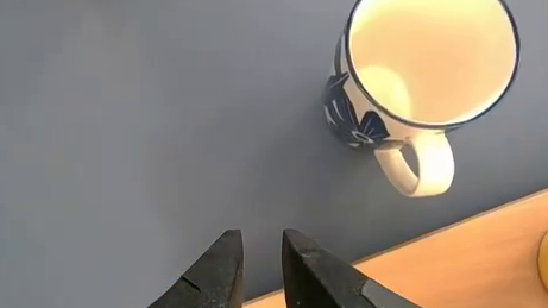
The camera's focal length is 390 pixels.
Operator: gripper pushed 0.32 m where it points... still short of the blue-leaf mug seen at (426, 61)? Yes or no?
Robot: no
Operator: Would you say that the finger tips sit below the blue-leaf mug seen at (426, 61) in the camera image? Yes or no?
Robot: yes
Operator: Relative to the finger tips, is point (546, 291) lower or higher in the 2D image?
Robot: lower
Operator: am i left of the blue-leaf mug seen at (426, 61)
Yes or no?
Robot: yes
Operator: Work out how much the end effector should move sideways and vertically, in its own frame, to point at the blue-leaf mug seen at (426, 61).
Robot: right by 0.109 m; up by 0.044 m
